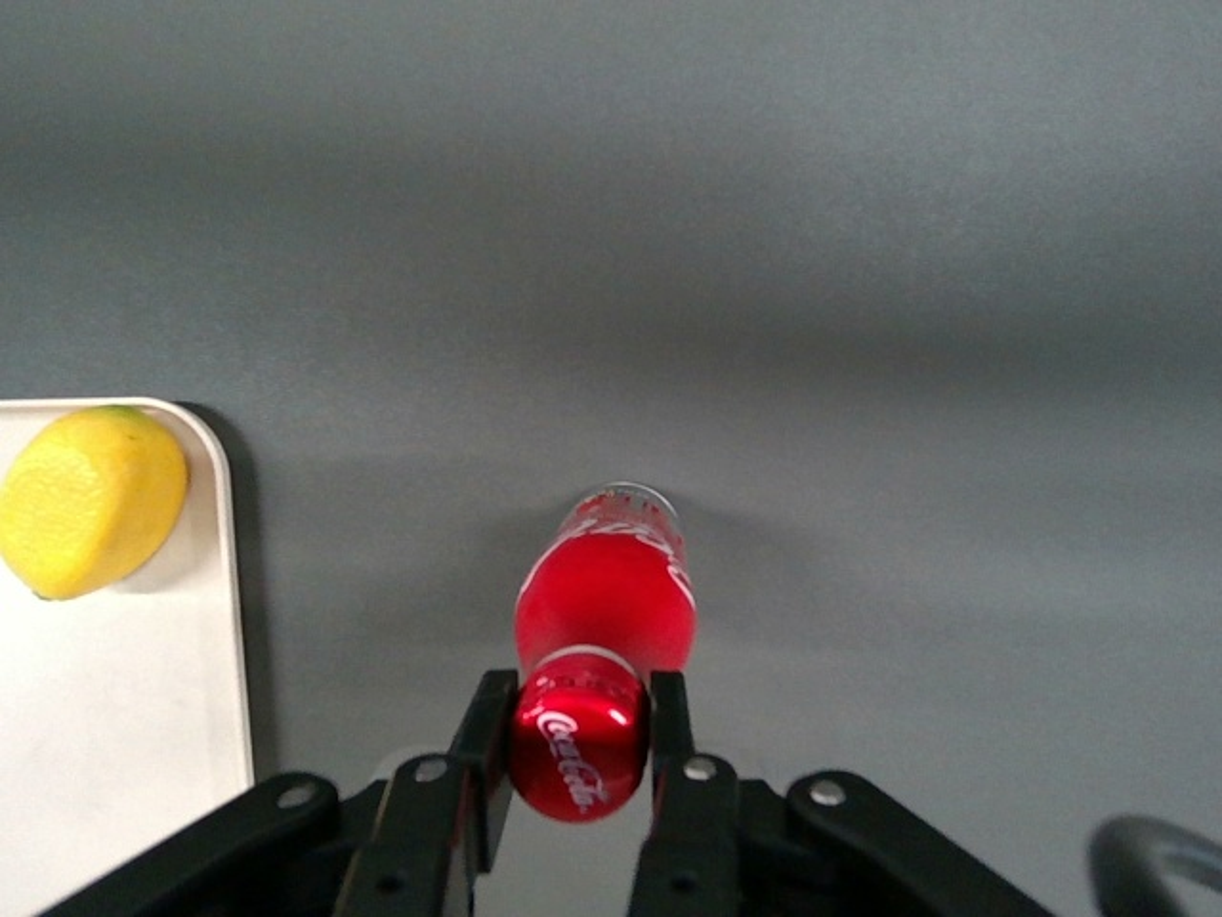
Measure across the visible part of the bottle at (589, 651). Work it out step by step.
Actual span ≈ 4.0 cm
Opposite edges: (518, 648), (686, 656)
Span in the image = √((686 − 518)² + (656 − 648)²) = 168 px
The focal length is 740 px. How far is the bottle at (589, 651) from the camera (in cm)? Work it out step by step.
Distance = focal length × actual span / span in the image = 740 × 4.0 / 168 = 17.6 cm
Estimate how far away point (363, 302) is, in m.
0.307
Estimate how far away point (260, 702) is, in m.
0.322
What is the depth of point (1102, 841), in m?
0.322
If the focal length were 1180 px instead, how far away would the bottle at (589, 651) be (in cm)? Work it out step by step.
Distance = focal length × actual span / span in the image = 1180 × 4.0 / 168 = 28.1 cm
